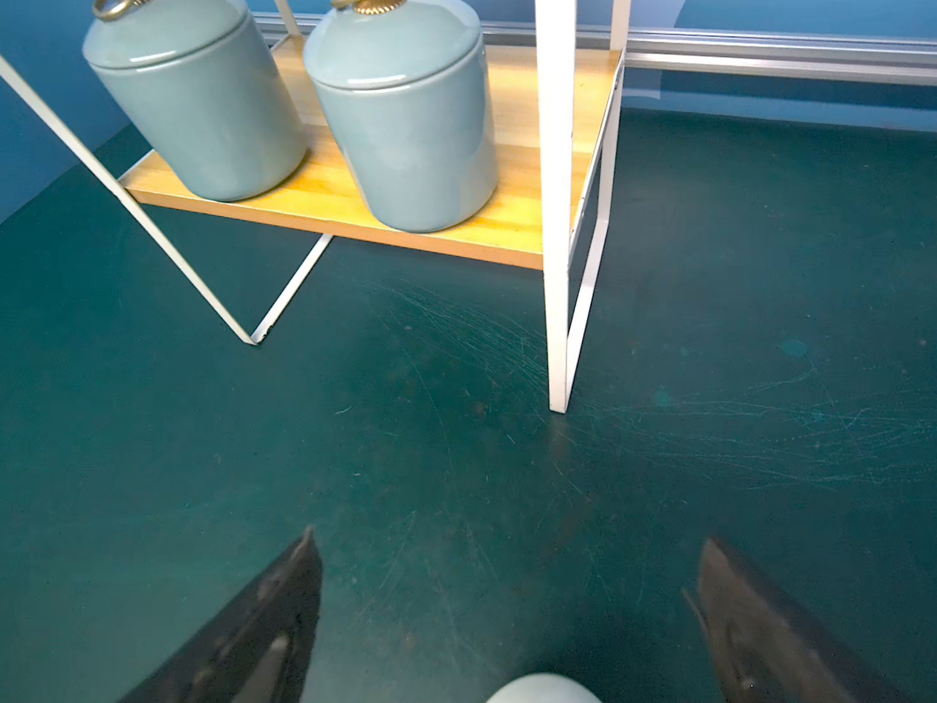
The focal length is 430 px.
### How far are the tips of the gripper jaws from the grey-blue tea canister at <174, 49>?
roughly 10.0 inches

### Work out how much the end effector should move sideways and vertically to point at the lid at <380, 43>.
left by 2.0 inches, up by 4.2 inches

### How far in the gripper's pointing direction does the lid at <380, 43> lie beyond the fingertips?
roughly 5.6 inches

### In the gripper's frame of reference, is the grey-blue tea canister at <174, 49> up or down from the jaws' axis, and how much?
up by 4.2 inches

